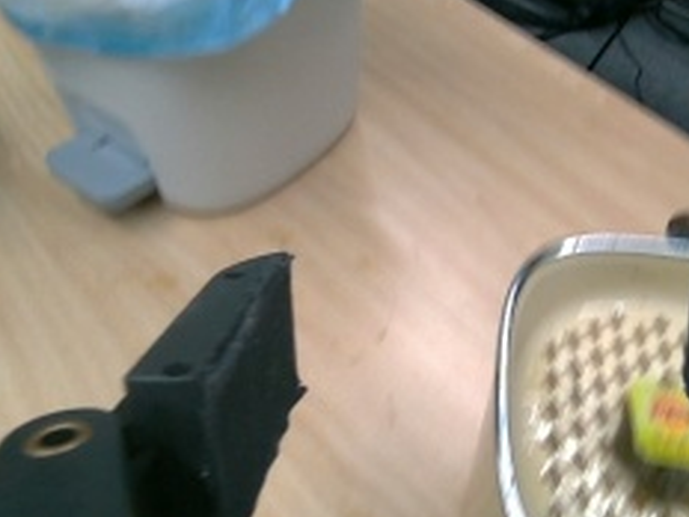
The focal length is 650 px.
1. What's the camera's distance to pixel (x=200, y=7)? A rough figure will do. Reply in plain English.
The depth is 12 inches.
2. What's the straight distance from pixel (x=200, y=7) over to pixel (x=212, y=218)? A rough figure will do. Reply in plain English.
7 inches
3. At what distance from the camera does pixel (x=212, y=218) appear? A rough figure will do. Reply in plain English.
Depth: 17 inches.
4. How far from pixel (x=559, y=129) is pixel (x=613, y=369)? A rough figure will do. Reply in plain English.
Approximately 12 inches.
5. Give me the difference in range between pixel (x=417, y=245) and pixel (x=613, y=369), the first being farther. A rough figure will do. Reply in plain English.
Close to 7 inches.
